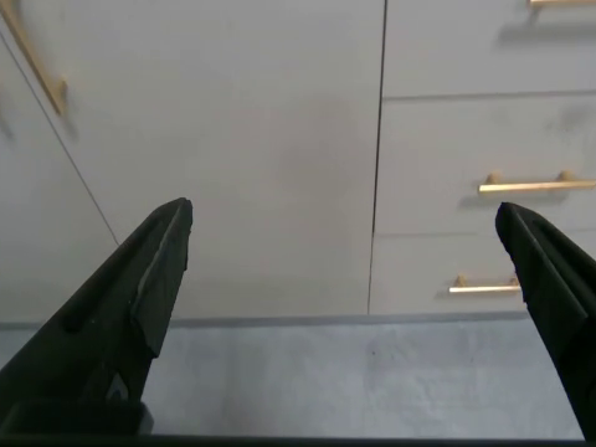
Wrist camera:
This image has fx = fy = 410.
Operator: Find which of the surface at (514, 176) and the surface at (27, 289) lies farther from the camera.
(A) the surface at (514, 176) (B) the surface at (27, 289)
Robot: B
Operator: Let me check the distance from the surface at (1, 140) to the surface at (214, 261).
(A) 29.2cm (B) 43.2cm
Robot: A
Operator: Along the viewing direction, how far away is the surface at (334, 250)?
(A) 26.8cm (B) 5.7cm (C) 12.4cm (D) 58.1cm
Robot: D
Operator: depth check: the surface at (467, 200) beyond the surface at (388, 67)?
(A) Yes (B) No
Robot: A
